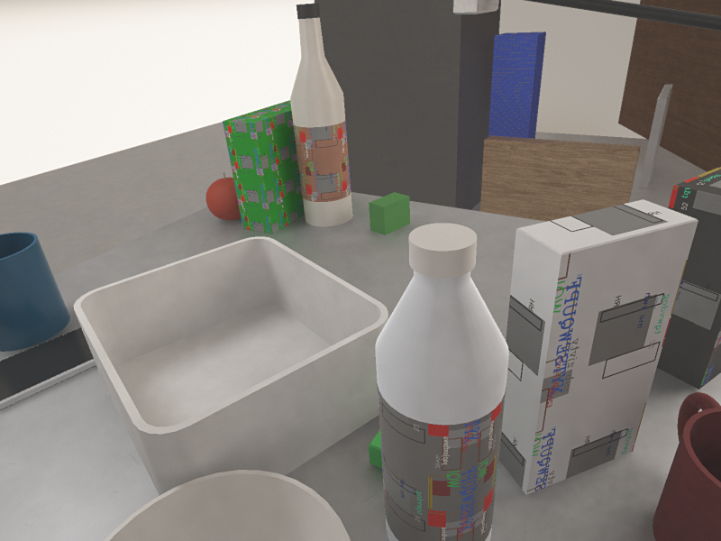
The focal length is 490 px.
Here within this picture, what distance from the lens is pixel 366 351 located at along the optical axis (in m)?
0.363

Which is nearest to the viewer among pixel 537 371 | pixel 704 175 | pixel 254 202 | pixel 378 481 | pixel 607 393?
pixel 537 371

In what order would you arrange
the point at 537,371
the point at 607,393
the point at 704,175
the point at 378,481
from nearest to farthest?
the point at 537,371 → the point at 607,393 → the point at 378,481 → the point at 704,175

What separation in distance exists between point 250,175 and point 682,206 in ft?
1.740

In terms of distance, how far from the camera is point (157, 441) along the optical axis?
0.938 feet

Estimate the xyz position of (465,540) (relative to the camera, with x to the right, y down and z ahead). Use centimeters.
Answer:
(5.8, 15.0, 27.2)

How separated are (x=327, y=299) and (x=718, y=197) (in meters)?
0.313

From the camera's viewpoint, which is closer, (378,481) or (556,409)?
(556,409)

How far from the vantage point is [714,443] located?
0.963 ft

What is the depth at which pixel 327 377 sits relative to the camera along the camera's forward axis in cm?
34.6

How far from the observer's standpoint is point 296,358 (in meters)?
0.467

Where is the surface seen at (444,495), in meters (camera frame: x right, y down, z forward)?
(0.043, 0.115, 0.252)

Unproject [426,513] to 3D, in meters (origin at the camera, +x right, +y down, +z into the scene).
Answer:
(0.035, 0.129, 0.261)

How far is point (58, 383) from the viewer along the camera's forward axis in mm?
462

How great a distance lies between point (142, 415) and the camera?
413 mm

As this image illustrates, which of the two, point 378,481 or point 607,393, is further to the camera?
point 378,481

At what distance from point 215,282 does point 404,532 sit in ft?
1.052

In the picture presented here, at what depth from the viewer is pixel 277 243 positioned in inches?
19.83

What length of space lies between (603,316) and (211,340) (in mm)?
371

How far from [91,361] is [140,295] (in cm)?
8.4

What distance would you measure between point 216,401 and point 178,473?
0.408ft

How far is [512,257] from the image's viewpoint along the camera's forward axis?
24.62 inches

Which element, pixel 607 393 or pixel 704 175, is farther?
pixel 704 175
